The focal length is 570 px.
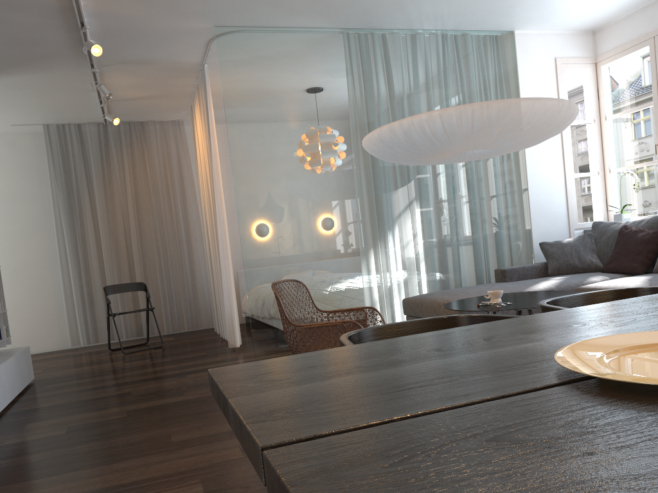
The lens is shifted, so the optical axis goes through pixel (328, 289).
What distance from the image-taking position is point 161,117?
715cm

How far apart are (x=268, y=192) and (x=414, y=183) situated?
4.44ft

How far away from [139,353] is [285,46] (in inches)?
140

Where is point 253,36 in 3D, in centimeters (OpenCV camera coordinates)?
(-62, -208, 468)

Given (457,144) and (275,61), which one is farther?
(275,61)

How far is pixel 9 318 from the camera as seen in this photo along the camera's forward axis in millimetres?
7115

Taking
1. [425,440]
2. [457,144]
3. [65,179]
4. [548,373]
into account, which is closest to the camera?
[425,440]

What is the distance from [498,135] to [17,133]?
243 inches

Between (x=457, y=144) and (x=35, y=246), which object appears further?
(x=35, y=246)

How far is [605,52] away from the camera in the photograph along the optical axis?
563cm

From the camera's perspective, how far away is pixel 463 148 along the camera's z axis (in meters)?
3.70

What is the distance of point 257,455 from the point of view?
66 centimetres

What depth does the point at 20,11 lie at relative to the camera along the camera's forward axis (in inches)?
156

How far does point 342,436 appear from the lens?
0.64 meters

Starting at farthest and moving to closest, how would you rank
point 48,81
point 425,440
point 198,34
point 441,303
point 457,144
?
point 48,81 → point 198,34 → point 441,303 → point 457,144 → point 425,440

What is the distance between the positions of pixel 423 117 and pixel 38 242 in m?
5.71

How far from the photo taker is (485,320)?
5.03ft

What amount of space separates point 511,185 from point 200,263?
403 cm

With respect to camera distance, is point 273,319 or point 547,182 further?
point 547,182

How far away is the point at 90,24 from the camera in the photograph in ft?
14.1

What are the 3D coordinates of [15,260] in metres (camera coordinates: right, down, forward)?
(-3.93, -0.36, 7.12)

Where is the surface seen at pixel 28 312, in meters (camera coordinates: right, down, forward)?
(-3.80, 0.30, 7.19)

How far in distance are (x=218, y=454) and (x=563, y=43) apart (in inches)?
206
